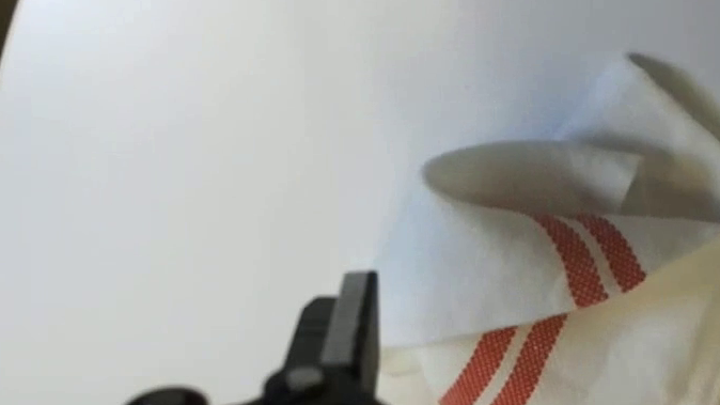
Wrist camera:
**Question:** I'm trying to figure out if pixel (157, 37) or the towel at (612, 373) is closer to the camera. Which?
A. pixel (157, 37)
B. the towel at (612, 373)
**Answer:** B

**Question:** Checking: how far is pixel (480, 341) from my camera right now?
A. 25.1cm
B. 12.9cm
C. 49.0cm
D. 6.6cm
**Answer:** A

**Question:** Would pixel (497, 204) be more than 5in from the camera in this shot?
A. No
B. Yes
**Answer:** B

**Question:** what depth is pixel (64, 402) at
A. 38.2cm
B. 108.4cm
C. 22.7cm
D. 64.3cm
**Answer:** A

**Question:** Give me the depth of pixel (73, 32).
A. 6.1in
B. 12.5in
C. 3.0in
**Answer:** B

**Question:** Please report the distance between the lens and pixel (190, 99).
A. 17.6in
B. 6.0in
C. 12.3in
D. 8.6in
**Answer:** C

